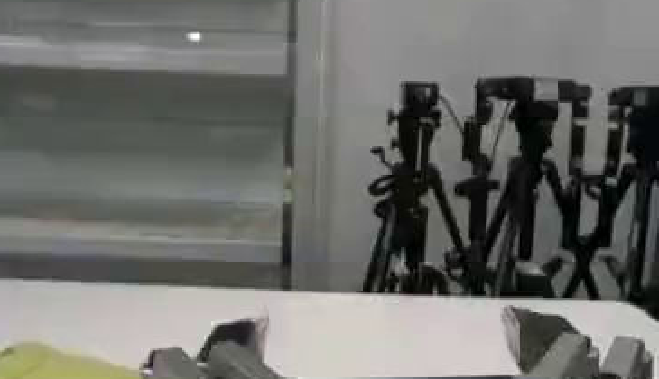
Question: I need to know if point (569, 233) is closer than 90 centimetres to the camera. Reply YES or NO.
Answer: NO.

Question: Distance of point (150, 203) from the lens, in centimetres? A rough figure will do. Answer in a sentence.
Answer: From the lens, point (150, 203) is about 151 centimetres away.

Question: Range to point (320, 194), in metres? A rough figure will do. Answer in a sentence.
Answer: Seen from the camera, point (320, 194) lies at a depth of 1.70 metres.

